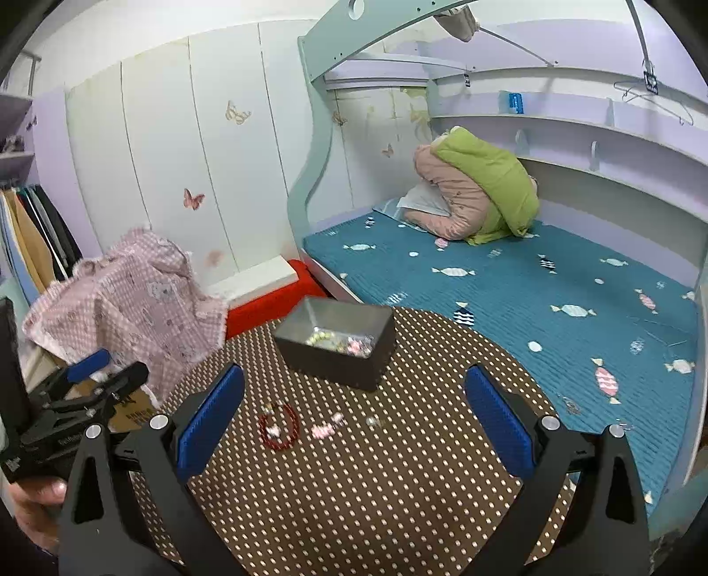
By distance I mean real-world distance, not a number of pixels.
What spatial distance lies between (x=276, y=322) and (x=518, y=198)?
1188mm

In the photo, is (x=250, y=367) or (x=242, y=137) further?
(x=242, y=137)

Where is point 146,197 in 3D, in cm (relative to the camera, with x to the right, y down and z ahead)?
(-109.0, -48.2, 107.2)

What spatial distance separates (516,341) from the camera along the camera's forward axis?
0.683 m

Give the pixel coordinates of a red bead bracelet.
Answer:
[279, 426]

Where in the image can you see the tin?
[336,344]

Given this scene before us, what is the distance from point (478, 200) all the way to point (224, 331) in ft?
4.370

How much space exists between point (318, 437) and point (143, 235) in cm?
124.8

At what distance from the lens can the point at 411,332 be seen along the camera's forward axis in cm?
41.1

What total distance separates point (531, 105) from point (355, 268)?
4.447ft

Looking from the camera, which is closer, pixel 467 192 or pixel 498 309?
pixel 498 309

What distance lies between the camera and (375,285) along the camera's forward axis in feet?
3.517

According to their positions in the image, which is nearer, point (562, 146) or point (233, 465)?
point (233, 465)

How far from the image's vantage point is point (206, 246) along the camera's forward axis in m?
1.358

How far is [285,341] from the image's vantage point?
346 millimetres

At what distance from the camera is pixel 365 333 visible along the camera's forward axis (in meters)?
0.407

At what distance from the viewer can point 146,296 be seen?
83.8 cm

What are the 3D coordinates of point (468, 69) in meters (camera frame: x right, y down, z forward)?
(0.712, -1.353, 1.166)

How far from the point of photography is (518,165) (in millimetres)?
1079
